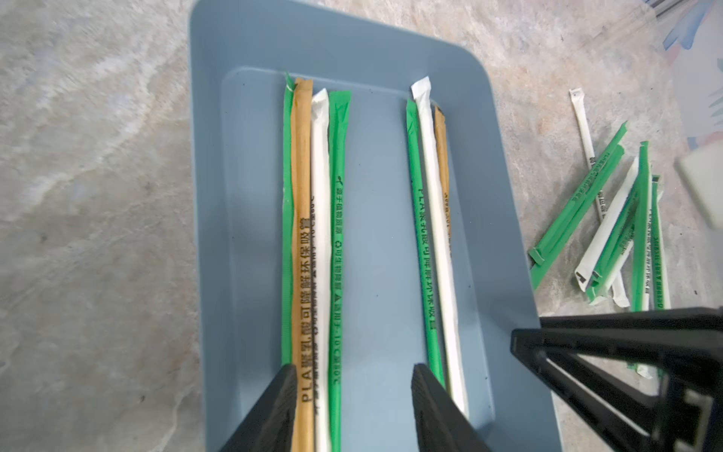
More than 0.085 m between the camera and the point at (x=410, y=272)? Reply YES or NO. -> YES
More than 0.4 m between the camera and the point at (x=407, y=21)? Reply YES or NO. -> NO
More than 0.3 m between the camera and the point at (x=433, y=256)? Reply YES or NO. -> NO
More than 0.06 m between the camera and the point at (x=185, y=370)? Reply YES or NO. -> YES
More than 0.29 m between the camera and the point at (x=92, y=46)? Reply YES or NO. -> NO
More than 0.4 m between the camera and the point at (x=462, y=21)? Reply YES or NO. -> NO
